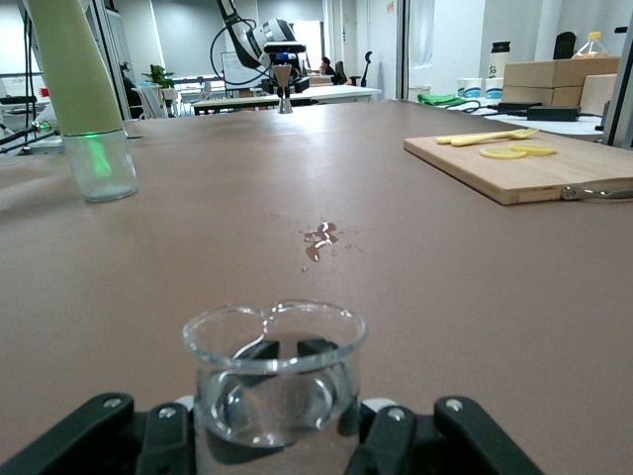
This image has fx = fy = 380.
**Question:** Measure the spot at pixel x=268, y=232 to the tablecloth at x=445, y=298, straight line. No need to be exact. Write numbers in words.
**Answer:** One hundred seventy-six millimetres

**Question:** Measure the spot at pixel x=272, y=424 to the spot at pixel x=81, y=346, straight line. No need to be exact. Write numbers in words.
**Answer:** One hundred sixty-nine millimetres

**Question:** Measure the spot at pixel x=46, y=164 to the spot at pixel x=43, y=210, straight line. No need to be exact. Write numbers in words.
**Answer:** Three hundred seventy-three millimetres

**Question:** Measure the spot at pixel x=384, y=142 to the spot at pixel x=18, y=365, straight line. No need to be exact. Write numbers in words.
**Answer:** Six hundred fifty-six millimetres

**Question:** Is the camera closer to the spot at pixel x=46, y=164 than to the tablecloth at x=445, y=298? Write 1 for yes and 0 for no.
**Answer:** 0

